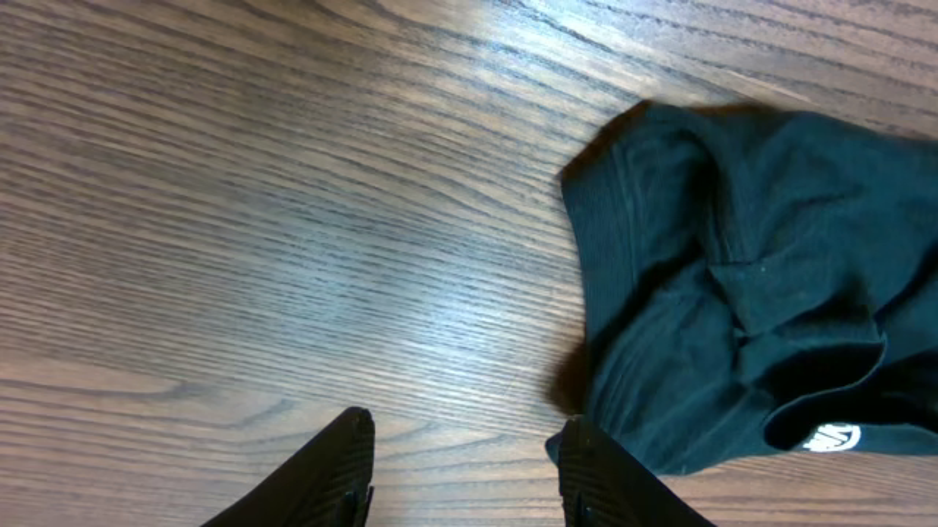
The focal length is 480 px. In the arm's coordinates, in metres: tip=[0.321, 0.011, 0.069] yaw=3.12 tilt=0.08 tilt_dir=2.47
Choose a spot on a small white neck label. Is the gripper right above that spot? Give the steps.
Small white neck label: pixel (836, 438)
Spot straight below the gripper: (454, 252)
Offset right in the picture ≈ 0.169 m
Offset up in the picture ≈ -0.092 m
Picture right, in the arm's axes = (cos(yaw), sin(yaw)) = (cos(3.12), sin(3.12)) = (-1.000, 0.022)
Picture up, in the arm's axes = (-sin(yaw), cos(yaw)) = (-0.022, -1.000)
Move = offset right · picture right + offset up · picture up = 0.169 · (-1.000, 0.022) + (-0.092) · (-0.022, -1.000) = (-0.167, 0.096) m
Target = tip + move = (0.321, 0.011) + (-0.167, 0.096) = (0.154, 0.107) m
Distance to move = √((-0.167)² + 0.096²) = 0.193 m
Lined up (within 0.02 m)? 0.193 ≥ 0.02, so no
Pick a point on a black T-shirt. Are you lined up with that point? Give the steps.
Black T-shirt: pixel (754, 214)
Spot straight below the gripper: (454, 252)
Offset right in the picture ≈ 0.086 m
Offset up in the picture ≈ 0.023 m
Picture right, in the arm's axes = (cos(yaw), sin(yaw)) = (cos(3.12), sin(3.12)) = (-1.000, 0.022)
Picture up, in the arm's axes = (-sin(yaw), cos(yaw)) = (-0.022, -1.000)
Move = offset right · picture right + offset up · picture up = 0.086 · (-1.000, 0.022) + 0.023 · (-0.022, -1.000) = (-0.087, -0.021) m
Target = tip + move = (0.321, 0.011) + (-0.087, -0.021) = (0.234, -0.010) m
Distance to move = √((-0.087)² + (-0.021)²) = 0.089 m
Lined up (within 0.02 m)? 0.089 ≥ 0.02, so no
